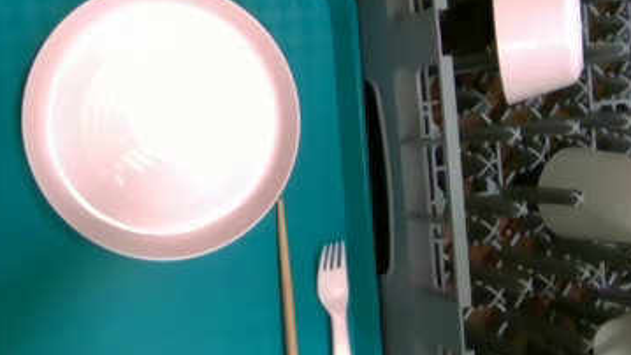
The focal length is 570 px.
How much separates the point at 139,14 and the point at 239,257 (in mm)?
185

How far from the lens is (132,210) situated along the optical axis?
0.379 meters

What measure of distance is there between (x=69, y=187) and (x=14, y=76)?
80mm

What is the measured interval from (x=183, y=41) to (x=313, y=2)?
10.7 centimetres

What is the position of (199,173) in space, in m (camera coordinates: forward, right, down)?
(0.397, -0.082, -0.003)

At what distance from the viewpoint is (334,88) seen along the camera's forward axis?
44.1 centimetres

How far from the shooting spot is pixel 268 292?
1.397 feet

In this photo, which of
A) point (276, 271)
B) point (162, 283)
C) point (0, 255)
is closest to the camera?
point (0, 255)

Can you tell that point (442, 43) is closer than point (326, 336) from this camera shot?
Yes

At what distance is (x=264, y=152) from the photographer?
0.413 meters

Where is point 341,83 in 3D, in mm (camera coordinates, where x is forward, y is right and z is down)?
(439, 19, -72)

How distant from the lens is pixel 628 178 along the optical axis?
429 mm

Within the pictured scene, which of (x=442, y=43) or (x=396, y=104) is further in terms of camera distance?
(x=396, y=104)

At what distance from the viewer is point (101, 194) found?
370mm

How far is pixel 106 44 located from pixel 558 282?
0.424 m

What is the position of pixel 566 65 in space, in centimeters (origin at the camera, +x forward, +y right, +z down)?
(39.1, 16.3, -7.3)

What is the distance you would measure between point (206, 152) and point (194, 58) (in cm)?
6.6

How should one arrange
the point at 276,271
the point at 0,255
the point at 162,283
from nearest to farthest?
the point at 0,255, the point at 162,283, the point at 276,271

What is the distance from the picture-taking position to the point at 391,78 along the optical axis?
40.9cm

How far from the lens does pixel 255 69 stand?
0.406m

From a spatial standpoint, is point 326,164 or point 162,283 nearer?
point 162,283

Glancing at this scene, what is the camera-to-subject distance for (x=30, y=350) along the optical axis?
35.9cm

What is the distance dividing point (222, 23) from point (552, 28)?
214mm
